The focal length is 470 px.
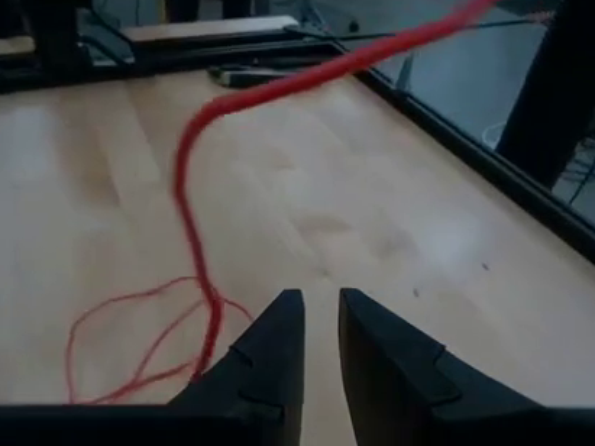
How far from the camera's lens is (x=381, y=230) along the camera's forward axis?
1.333 feet

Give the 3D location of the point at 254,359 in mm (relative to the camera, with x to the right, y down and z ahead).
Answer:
(-6, 20, 68)

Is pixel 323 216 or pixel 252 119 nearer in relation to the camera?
pixel 323 216

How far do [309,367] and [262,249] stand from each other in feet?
0.36

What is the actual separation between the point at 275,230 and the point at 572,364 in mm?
232

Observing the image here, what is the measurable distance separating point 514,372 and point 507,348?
0.063 feet

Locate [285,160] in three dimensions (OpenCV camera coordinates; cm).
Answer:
(-1.2, -6.3, 47.6)

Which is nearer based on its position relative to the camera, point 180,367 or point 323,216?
point 180,367

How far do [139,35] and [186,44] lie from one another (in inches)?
3.20

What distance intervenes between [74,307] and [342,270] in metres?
0.20

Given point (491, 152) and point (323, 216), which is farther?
point (491, 152)

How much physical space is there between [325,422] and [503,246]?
22.9cm

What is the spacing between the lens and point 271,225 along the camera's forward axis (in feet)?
1.31

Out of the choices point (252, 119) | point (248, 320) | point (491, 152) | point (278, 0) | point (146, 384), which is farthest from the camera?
point (278, 0)

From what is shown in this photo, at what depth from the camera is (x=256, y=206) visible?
1.364 feet

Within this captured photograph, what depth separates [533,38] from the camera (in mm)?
3308

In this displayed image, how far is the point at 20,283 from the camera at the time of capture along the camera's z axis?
324mm

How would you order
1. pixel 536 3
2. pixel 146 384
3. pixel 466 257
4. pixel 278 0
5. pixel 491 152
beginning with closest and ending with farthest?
pixel 146 384 < pixel 466 257 < pixel 491 152 < pixel 278 0 < pixel 536 3

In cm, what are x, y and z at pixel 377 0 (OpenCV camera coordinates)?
(60.8, -171.1, 365.6)

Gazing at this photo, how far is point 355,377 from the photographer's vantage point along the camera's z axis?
0.09 meters

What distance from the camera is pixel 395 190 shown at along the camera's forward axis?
1.488ft

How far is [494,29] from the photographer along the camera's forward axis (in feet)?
11.09

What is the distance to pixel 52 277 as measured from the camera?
330 millimetres
